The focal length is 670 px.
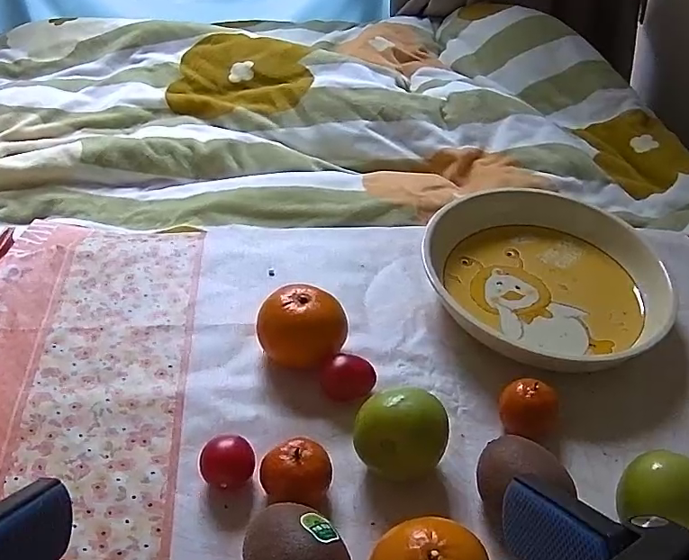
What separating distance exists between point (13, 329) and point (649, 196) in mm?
853

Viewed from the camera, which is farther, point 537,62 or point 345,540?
point 537,62

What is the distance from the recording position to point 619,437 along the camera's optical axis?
15.56 inches

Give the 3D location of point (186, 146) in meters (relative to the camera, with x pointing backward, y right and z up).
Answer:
(-0.956, -0.228, 0.198)

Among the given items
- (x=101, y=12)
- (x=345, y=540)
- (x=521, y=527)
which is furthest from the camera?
(x=101, y=12)

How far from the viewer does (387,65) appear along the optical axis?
120.2 centimetres

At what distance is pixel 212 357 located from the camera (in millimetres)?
435

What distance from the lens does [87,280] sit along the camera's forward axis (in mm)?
488

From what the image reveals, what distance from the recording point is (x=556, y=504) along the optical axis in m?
0.119

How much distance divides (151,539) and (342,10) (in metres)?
1.494

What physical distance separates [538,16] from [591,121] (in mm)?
270

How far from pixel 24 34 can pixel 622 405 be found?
54.36 inches

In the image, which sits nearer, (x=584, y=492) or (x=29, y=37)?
(x=584, y=492)

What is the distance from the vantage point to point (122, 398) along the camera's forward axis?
40.3 cm

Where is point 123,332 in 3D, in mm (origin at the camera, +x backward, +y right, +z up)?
(-449, -153, -36)

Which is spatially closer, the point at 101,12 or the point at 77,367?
the point at 77,367

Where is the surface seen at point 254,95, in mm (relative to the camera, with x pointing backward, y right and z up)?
(-1046, -141, 297)

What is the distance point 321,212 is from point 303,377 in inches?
17.51

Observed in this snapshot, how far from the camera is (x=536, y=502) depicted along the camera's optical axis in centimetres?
12.5

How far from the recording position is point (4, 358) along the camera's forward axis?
42.3 cm

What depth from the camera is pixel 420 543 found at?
0.291 metres

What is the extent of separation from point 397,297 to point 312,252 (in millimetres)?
81

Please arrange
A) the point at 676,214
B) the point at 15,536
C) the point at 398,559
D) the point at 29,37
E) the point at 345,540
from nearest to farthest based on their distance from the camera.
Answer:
1. the point at 15,536
2. the point at 398,559
3. the point at 345,540
4. the point at 676,214
5. the point at 29,37
